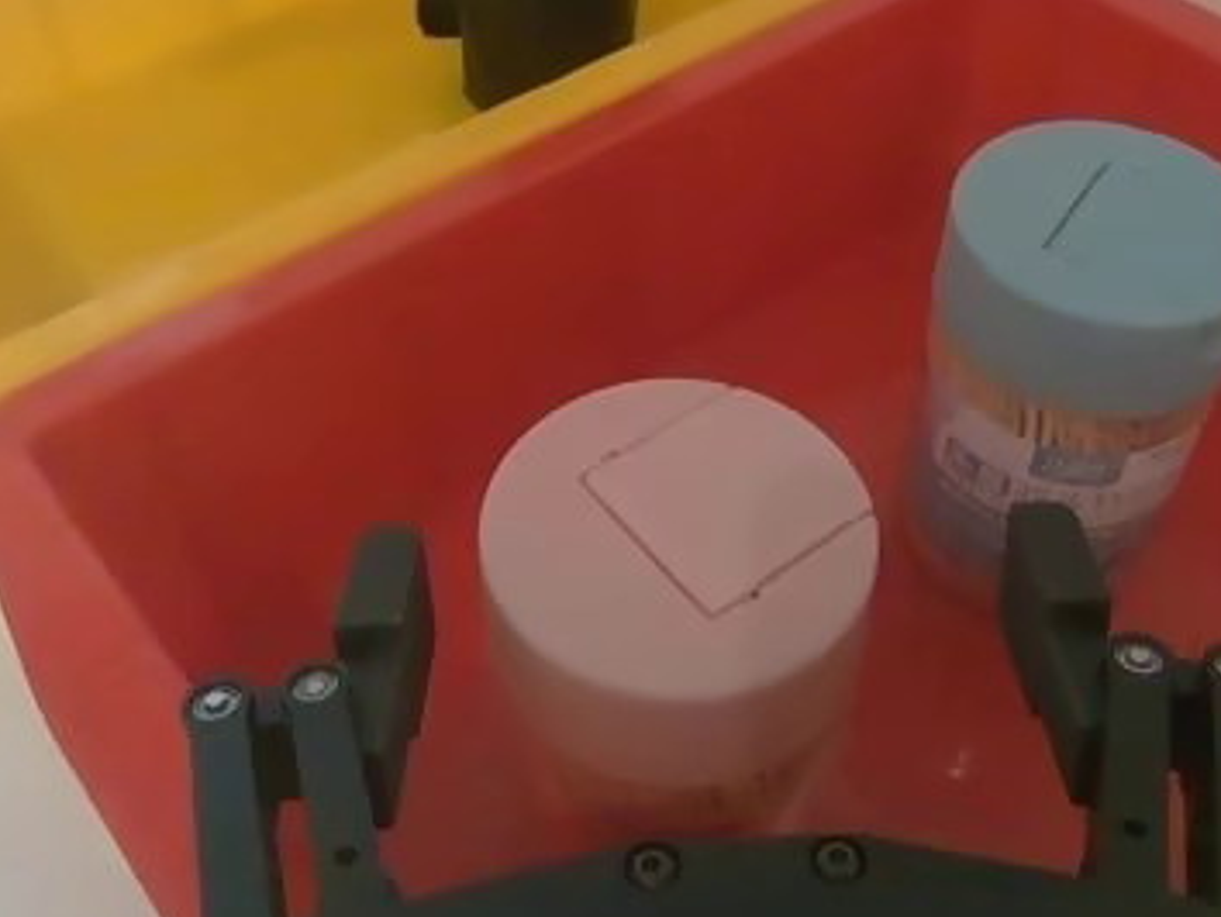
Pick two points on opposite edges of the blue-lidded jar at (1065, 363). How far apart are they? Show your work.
Physical span ≈ 4.3 cm
Opposite edges: (934, 337), (1214, 393)
Span in pixels = √((1214 − 934)² + (393 − 337)²) = 286 px
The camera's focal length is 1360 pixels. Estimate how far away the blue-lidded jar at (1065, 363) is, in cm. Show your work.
Depth = focal length × physical span / span in pixels = 1360 × 4.3 / 286 = 20.4 cm
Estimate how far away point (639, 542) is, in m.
0.163
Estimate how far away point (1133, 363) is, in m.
0.197
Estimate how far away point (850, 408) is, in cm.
28.3
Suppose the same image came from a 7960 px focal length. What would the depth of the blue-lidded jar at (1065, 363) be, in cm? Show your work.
Depth = focal length × physical span / span in pixels = 7960 × 4.3 / 286 = 119.7 cm
